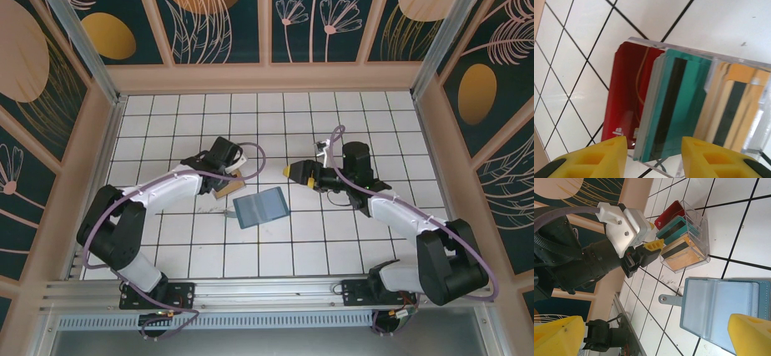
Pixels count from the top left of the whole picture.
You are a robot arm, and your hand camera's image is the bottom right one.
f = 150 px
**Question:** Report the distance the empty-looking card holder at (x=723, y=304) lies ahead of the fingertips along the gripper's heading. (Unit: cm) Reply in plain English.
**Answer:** Around 10.7cm to go.

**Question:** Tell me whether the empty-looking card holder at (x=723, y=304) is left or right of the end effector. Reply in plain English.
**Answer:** From what I can see, right.

